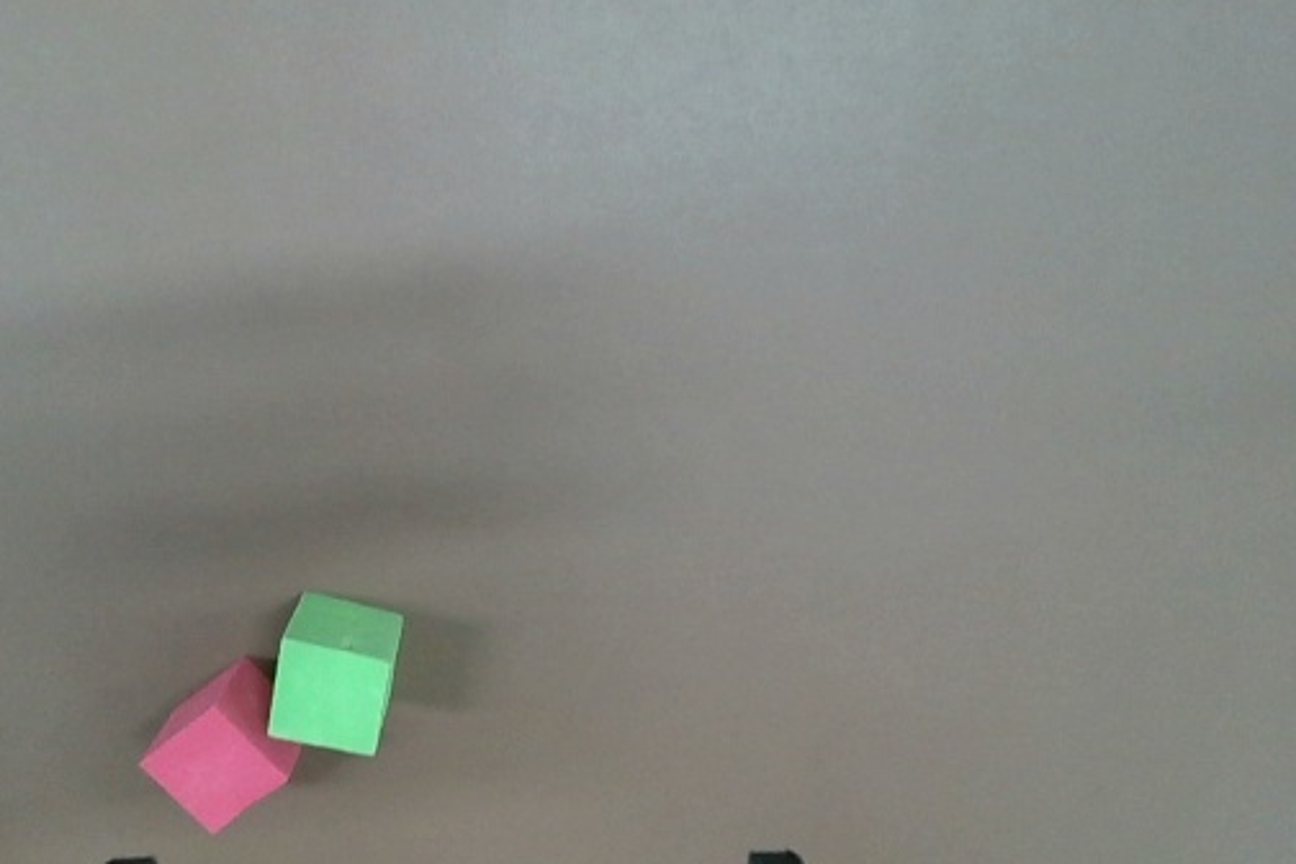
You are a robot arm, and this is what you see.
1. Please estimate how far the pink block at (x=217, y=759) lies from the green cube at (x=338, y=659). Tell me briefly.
Around 9.3cm, point to point.
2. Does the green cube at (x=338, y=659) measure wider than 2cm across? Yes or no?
Yes
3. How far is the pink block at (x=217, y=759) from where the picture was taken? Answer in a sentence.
That's 54.2cm.
